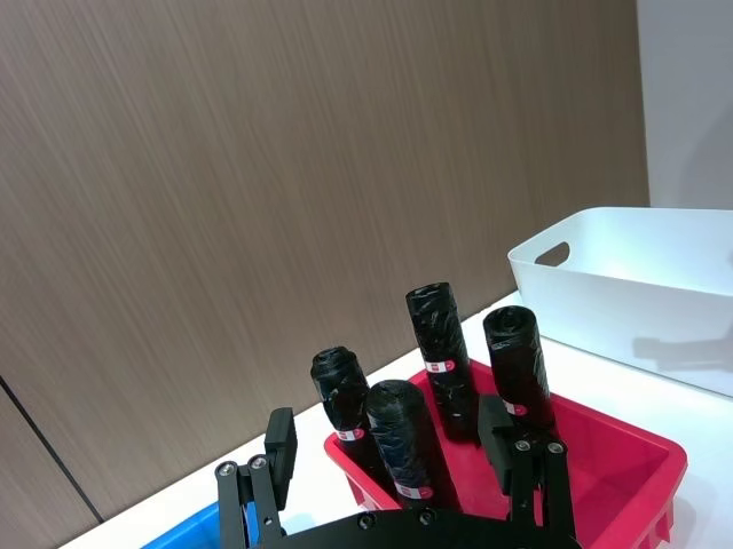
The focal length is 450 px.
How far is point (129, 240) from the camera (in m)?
0.481
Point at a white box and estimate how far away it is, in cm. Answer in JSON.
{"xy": [639, 294], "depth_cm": 44.1}
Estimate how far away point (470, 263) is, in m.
0.695
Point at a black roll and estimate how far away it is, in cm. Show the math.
Pixel: (403, 429)
Opposite edges: (382, 457), (438, 439)
Size in pixels = √((438 − 382)² + (457 − 439)²) = 59 px
True size ≈ 4.0 cm
Distance = focal length × true size ÷ size in pixels = 450 × 4.0 ÷ 59 = 30.5 cm
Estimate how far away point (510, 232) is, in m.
0.721
